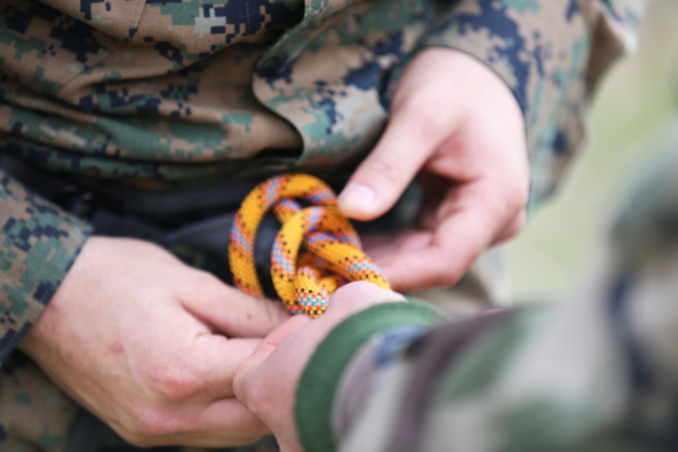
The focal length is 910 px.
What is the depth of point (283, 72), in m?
0.481
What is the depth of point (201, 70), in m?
0.466
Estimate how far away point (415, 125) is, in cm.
48.4
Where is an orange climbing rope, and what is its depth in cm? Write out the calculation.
Pixel: (295, 234)
Opposite edges: (245, 198), (388, 288)
Size in the image = √((388 - 245)² + (288 - 198)²) = 169 px
Real size ≈ 8.5 cm
Distance = focal length · real size / size in the image = 910 · 8.5 / 169 = 45.8 cm
